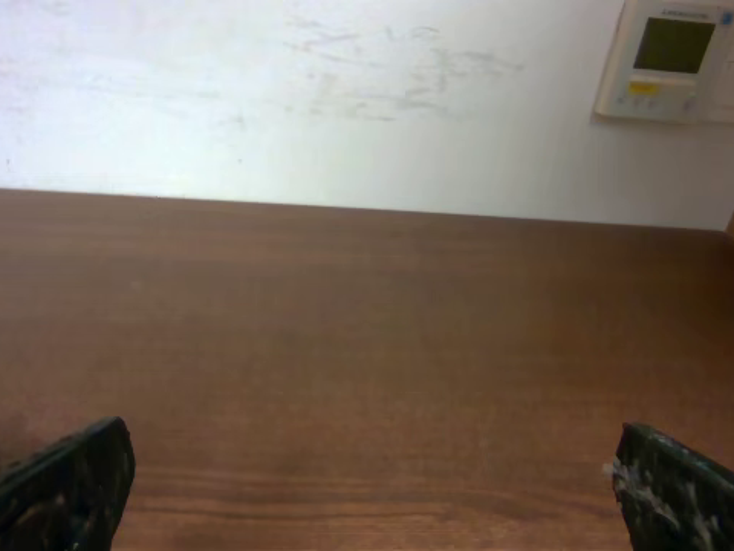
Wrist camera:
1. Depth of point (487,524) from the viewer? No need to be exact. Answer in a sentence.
Point (487,524) sits about 0.27 m away.
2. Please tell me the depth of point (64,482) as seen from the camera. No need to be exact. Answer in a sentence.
I'd estimate 0.07 m.
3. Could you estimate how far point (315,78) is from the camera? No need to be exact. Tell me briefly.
Around 0.55 m.
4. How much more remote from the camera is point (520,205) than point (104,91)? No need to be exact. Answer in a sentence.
Depth difference is 0.10 m.
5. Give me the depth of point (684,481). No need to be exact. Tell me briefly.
About 0.07 m from the camera.
